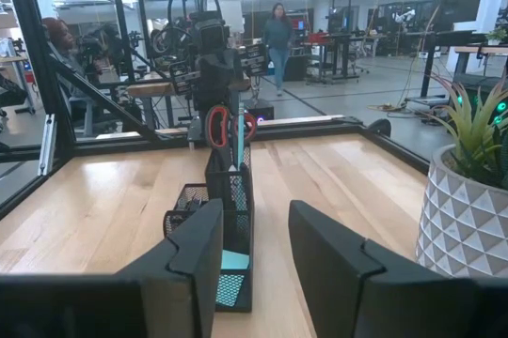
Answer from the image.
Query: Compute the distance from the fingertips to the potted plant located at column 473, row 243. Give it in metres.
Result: Approximately 0.23 m.
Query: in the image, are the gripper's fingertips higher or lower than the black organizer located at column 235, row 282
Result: Higher.
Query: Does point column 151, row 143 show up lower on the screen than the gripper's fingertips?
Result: No.
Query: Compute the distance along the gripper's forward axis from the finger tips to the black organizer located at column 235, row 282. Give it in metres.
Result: Approximately 0.15 m.
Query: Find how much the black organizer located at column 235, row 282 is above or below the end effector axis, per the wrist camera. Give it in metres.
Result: 0.16 m down.
